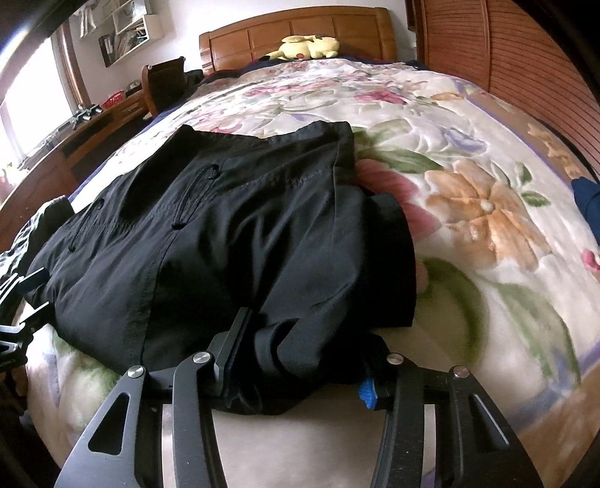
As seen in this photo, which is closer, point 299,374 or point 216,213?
point 299,374

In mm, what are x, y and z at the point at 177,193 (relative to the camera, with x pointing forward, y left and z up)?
(191, 115, 59)

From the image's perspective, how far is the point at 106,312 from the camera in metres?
0.114

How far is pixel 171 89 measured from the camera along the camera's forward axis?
3.248ft

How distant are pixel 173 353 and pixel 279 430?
6.8cm

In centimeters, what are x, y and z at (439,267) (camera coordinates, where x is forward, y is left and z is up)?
(13.4, -9.4, -0.7)

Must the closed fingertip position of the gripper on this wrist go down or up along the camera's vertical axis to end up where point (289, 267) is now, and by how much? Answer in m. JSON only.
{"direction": "up", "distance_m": 0.031}

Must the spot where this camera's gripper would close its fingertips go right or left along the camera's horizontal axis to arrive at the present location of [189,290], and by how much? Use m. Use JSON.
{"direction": "left", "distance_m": 0.063}

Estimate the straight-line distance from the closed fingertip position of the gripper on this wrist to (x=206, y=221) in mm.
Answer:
89

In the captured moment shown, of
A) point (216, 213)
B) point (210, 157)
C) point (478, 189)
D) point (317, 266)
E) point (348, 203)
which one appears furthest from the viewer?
point (210, 157)

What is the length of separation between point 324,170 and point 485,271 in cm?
14.4

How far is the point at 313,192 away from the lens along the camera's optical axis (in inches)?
5.68

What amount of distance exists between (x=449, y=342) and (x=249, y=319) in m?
0.105

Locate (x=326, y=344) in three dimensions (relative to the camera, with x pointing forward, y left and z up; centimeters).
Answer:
(7.9, -1.0, -3.2)

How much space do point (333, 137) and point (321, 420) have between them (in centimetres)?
25.5

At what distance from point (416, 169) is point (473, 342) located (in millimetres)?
179

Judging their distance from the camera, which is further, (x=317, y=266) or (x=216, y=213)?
(x=216, y=213)

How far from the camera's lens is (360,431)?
8.5cm

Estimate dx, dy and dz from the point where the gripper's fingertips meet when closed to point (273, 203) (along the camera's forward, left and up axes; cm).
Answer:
(2.4, 1.8, 7.2)

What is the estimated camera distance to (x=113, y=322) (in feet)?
0.361

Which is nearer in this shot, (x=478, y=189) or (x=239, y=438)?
(x=239, y=438)

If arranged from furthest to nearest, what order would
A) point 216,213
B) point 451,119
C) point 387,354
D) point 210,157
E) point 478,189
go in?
point 451,119 > point 210,157 > point 478,189 > point 216,213 > point 387,354

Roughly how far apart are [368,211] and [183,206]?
143mm

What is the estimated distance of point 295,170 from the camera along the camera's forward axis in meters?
0.179

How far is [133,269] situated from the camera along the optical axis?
13.1 cm

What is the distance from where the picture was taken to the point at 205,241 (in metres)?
0.135

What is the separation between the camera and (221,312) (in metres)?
0.118
